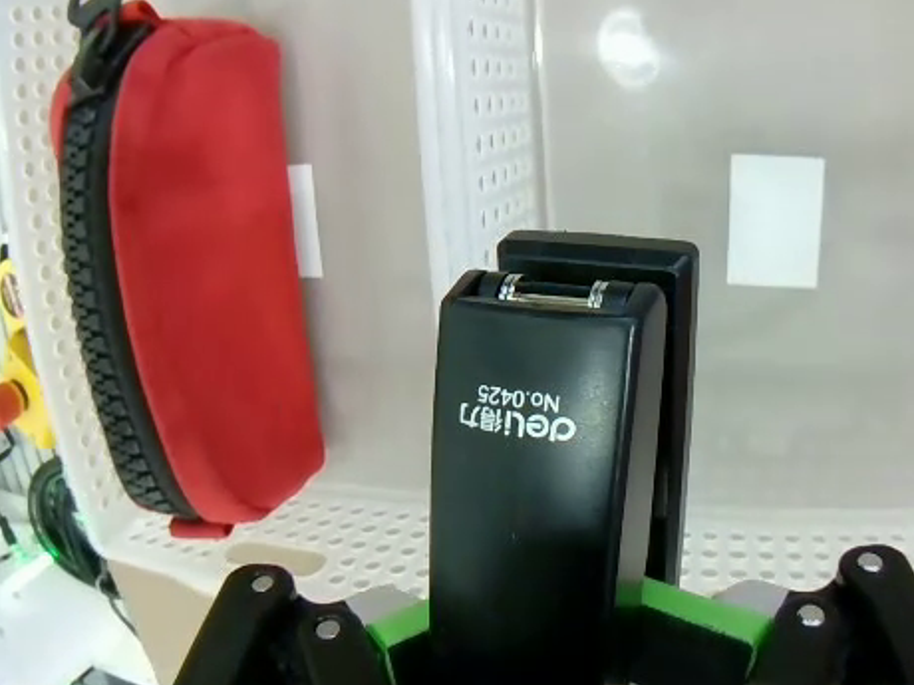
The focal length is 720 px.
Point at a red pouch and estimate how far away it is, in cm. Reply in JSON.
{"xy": [179, 251], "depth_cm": 23.7}
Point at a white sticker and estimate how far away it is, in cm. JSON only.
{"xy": [775, 191], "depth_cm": 26.0}
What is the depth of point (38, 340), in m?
0.271
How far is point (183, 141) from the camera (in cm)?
23.1
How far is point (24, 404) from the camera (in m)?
0.490
